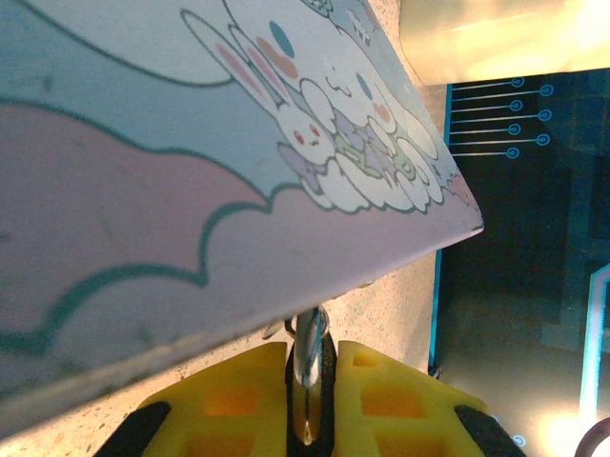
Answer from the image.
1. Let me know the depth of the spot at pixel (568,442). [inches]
21.0 inches
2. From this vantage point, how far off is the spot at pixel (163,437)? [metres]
0.055 metres
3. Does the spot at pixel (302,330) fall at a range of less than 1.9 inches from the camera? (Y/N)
N
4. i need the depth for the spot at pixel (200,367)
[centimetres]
19.0 centimetres
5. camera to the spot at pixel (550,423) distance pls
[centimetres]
54.4 centimetres
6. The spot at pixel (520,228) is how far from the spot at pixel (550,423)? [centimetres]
29.2 centimetres
